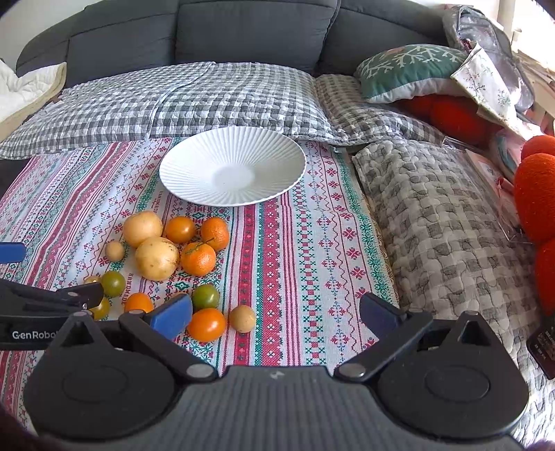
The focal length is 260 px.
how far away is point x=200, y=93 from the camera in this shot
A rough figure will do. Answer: about 50 cm
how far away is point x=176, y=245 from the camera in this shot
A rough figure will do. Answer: about 30 cm
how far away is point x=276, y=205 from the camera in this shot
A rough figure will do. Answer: about 34 cm
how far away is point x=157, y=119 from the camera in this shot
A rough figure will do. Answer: about 45 cm
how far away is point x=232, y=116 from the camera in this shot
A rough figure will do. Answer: about 45 cm
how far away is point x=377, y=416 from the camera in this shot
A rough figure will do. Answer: about 4 cm
